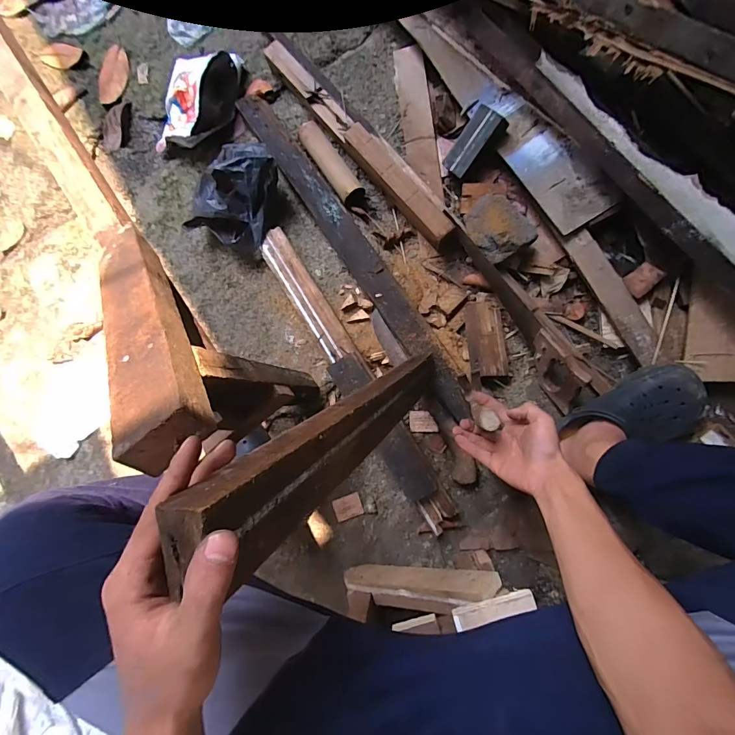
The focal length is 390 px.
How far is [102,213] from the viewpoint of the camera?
0.522m

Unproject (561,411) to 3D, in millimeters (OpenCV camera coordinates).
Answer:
(350, 80, 709)

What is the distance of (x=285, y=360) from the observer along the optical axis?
795mm

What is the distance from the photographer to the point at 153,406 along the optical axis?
11.00 inches

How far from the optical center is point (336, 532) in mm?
769

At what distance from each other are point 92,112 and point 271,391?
87.8 centimetres

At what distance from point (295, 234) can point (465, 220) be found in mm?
339

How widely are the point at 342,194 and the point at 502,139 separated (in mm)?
311

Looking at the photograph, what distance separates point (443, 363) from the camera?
71.4 centimetres

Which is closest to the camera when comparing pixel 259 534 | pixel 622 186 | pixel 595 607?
pixel 259 534

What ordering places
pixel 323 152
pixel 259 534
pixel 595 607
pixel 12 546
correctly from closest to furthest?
pixel 259 534 < pixel 12 546 < pixel 595 607 < pixel 323 152

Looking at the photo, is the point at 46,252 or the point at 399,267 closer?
the point at 399,267

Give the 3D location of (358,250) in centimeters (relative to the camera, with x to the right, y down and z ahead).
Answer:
(-1.8, -22.1, 74.8)

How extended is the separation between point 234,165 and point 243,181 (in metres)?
0.030

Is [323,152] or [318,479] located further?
[323,152]

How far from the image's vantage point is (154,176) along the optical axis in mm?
871

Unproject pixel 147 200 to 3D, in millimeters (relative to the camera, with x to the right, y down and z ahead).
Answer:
(-476, -362, 855)

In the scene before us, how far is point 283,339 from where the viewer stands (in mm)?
798

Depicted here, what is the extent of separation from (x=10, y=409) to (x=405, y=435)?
0.849 meters

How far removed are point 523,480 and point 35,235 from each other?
1109mm

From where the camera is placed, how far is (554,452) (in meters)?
0.467

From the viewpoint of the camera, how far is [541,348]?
68.0 cm

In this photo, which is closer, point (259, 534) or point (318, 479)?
point (259, 534)
